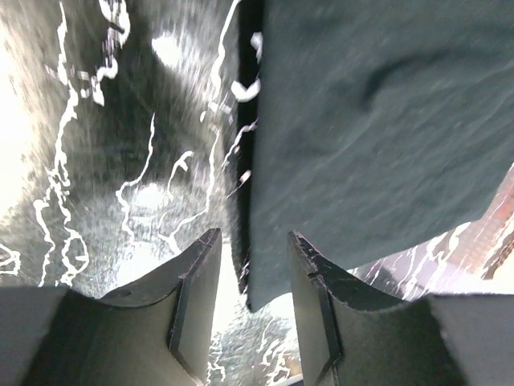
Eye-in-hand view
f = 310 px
### Can you see if the dark fabric at pixel (384,136) is left of the fingertips? Answer yes or no.
no

### What is the projected distance from the fingertips to the dark fabric at pixel (384,136) along the approach direction? A rough figure will do.
approximately 0.07 m

